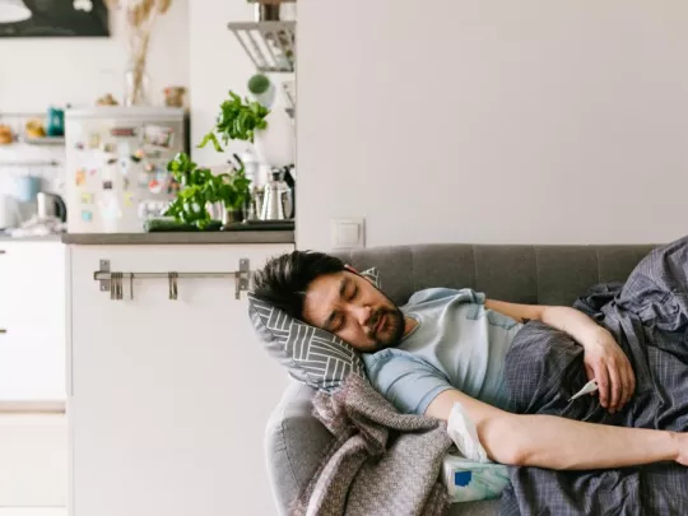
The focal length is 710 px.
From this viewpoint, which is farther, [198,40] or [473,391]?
[198,40]

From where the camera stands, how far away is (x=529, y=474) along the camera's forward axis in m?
1.20

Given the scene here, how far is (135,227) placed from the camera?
14.6 ft

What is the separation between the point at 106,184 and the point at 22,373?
4.03 ft

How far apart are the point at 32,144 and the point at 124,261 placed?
3.05m

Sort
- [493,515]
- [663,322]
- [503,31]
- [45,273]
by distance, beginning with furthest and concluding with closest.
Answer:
[45,273]
[503,31]
[663,322]
[493,515]

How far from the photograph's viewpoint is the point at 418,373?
4.60 ft

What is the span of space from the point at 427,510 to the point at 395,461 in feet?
0.35

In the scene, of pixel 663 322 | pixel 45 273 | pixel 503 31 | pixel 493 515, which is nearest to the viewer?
pixel 493 515

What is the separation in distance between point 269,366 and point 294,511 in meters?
0.98

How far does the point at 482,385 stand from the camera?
1.48m

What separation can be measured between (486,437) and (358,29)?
138 centimetres

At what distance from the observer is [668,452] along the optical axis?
120 centimetres

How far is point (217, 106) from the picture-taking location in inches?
175

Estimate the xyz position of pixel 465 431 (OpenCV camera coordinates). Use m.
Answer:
(0.21, 0.30, 1.21)

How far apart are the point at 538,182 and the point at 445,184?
0.95 ft

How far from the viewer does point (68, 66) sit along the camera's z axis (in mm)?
4733

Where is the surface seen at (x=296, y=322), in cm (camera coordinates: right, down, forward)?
(-10, 14, 154)

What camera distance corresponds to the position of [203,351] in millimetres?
2175

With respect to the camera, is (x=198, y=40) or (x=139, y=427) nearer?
(x=139, y=427)

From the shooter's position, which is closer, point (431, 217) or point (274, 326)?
point (274, 326)

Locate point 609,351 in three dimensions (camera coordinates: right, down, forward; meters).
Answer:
(0.53, 0.19, 1.40)

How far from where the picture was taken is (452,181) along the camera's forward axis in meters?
2.18
